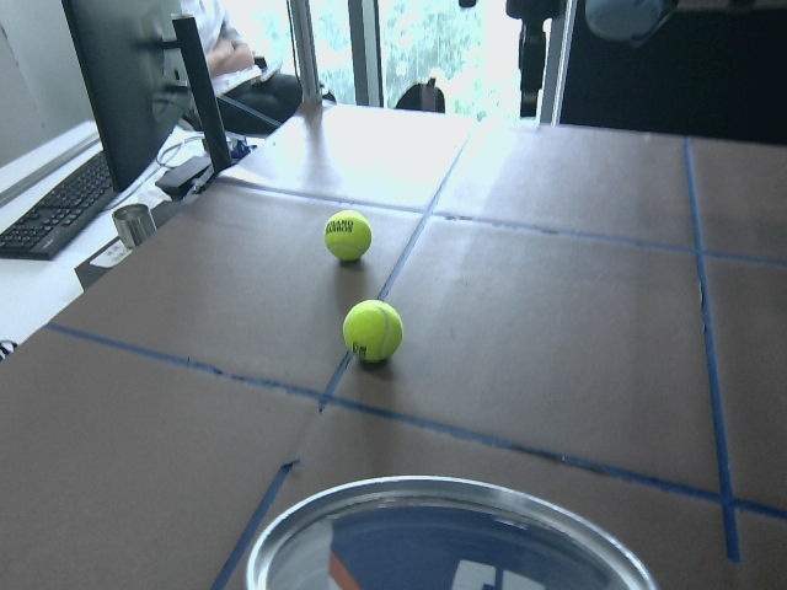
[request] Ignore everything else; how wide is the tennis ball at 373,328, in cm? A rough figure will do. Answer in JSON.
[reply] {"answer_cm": 7}
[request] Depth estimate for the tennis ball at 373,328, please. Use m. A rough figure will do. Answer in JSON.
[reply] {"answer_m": 0.63}
